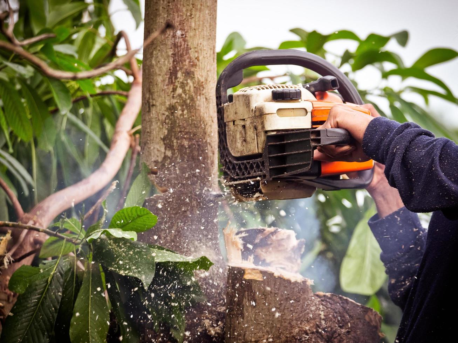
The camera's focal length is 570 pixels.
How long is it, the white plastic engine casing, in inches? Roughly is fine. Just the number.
7
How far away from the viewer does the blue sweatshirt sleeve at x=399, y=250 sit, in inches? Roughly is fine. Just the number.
48
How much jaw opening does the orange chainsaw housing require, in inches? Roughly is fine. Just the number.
4
